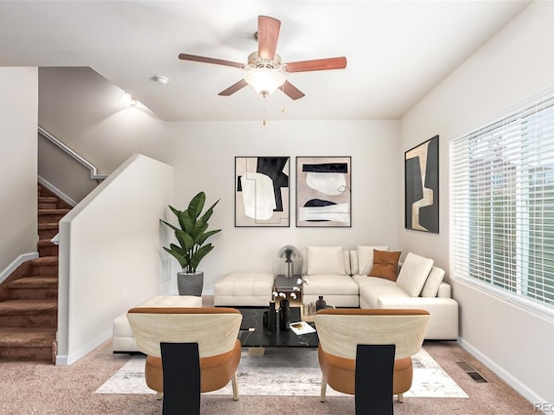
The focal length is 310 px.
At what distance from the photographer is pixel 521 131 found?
240 centimetres

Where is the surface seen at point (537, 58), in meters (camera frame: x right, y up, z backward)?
(1.86, 1.06, -2.16)

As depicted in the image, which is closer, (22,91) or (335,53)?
(335,53)

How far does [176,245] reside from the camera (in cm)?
517

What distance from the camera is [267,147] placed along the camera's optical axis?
5.24 meters

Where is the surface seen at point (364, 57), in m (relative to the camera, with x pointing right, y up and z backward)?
(0.85, 1.46, -3.00)

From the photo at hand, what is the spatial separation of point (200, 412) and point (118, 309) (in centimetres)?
205

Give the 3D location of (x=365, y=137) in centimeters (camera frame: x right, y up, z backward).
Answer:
(149, 118, -519)

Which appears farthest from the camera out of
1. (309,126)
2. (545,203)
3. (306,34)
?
(309,126)

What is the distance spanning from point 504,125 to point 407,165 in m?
2.18

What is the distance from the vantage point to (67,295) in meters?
2.93

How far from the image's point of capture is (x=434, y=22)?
241 centimetres

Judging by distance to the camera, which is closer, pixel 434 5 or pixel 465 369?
pixel 434 5

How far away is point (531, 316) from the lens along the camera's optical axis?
2.21 m

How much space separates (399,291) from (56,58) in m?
4.41

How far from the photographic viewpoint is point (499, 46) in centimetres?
256

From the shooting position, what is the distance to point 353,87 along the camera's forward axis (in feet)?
12.3

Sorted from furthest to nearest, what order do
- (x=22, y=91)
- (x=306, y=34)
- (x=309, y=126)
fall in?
(x=309, y=126), (x=22, y=91), (x=306, y=34)

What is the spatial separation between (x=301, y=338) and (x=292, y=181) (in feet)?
9.63

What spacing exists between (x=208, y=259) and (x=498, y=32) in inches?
185

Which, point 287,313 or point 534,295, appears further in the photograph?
point 287,313

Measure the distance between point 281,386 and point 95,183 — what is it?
179 inches

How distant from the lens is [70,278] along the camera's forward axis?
116 inches
